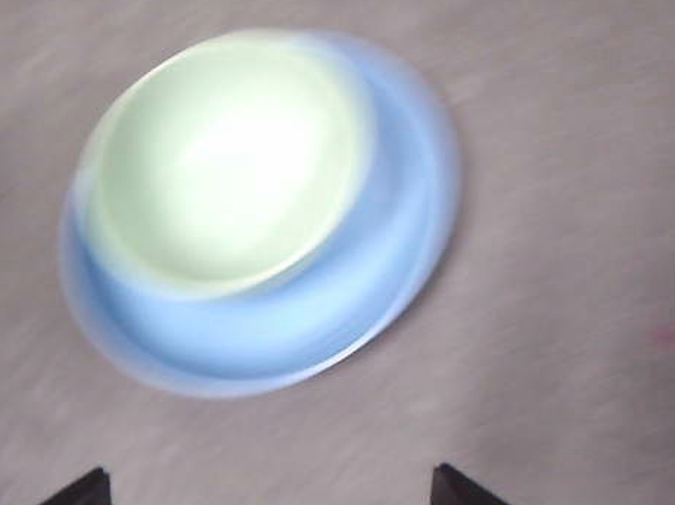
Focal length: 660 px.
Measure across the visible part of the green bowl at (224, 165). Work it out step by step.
True span ≈ 12.7 cm
Opposite edges: (154, 68), (294, 264)
Span in pixels = sqrt((294 - 154)^2 + (264 - 68)^2) = 241 px
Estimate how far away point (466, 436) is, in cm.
31.0
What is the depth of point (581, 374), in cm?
30.9
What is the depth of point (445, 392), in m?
0.319
